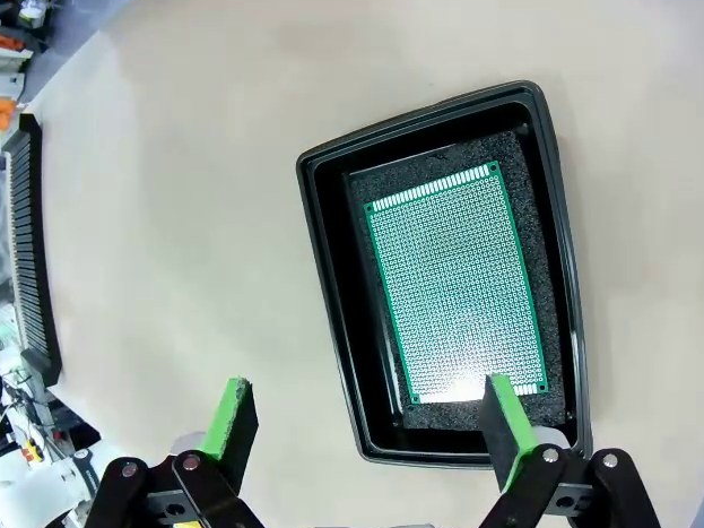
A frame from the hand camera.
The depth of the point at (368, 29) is 228 millimeters.
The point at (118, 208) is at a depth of 399 millimeters.
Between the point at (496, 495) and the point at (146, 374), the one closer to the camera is the point at (496, 495).
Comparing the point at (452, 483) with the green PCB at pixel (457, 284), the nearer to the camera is the green PCB at pixel (457, 284).
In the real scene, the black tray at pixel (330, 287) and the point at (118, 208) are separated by 313 millimeters, point to point.
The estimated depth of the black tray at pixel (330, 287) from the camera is 225 millimeters.
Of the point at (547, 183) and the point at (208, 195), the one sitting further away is the point at (208, 195).
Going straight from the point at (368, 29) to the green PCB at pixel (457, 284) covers 165 millimeters.
